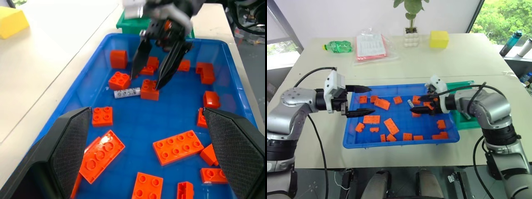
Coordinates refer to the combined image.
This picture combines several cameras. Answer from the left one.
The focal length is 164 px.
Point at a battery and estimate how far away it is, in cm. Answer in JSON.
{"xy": [127, 93], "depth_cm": 27.1}
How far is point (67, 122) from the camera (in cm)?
7.1
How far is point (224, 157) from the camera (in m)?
0.078
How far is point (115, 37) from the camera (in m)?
0.326
